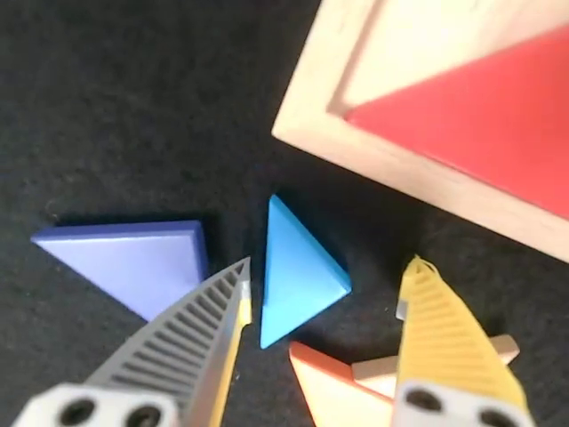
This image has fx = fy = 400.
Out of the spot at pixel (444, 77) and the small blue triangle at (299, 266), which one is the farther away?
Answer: the small blue triangle at (299, 266)
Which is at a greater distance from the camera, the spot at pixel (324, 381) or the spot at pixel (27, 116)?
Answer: the spot at pixel (324, 381)
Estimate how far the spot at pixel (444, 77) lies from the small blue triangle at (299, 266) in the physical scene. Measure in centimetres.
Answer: roughly 6.1 centimetres
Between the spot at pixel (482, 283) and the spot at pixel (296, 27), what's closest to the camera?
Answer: the spot at pixel (296, 27)
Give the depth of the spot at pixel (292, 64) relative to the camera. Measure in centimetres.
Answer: roughly 9.9 centimetres
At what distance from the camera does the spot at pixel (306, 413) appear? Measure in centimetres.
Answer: roughly 14.5 centimetres
